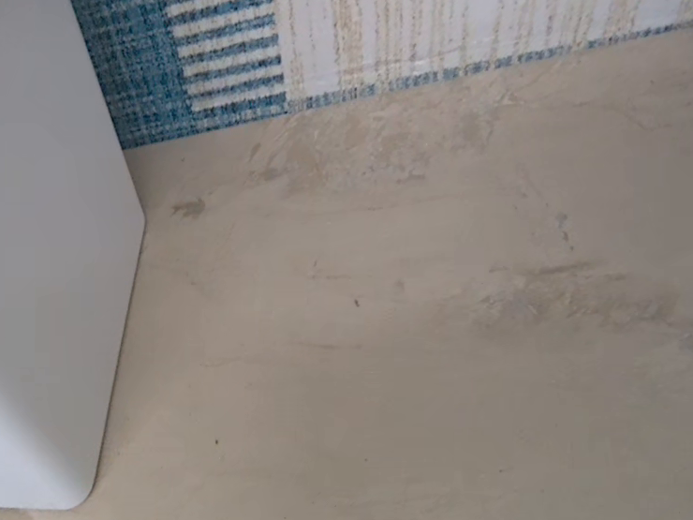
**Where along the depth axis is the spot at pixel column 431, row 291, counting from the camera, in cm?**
35.8 centimeters.

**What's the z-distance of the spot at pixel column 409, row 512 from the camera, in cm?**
28.4 centimeters.

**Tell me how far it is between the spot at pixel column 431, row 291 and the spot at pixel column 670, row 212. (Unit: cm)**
12.3 centimeters.

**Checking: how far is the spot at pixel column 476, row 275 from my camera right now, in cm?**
36.3 centimeters.

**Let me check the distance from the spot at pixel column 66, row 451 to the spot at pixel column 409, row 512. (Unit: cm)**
15.6 centimeters.

